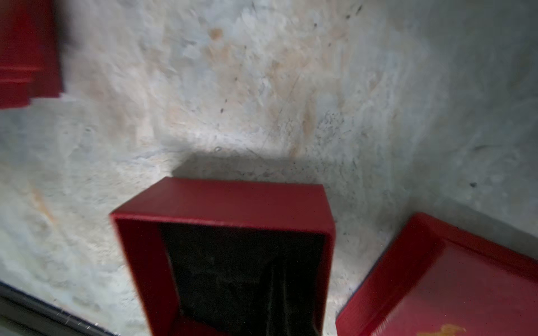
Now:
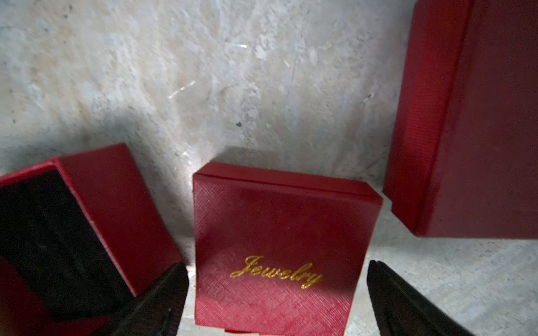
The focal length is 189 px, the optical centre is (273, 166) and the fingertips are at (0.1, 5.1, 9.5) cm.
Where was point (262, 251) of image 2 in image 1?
[465, 324]
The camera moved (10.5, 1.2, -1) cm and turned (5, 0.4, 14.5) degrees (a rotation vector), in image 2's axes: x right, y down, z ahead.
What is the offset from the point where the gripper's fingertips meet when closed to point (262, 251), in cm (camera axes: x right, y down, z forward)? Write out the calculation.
In image 1: (465, 324)
Lens distortion: small
Corrected for the turn = (465, 324) rotated by (-5, -0.4, -14.5) degrees = (513, 294)
Parallax in x = 513 − 262 = 251 px
Pixels from centre = 513 − 273 = 240 px
Depth = (focal length × move right − pixels from centre × move ahead) ÷ parallax = (189 × 10.5 − 240 × (-1)) ÷ 251 = (1984.5 − (-240)) ÷ 251 = 2224.5 ÷ 251 = 8.9 cm
Right of the camera ≈ -0.5 cm
Down from the camera ≈ 3.7 cm
Offset = (right, down, depth) − fingertips = (-0.5, 3.7, 8.9) − (0.1, 5.1, 9.5) = (-0.6, -1.4, -0.6) cm
Is that point where the fingertips would close? maybe
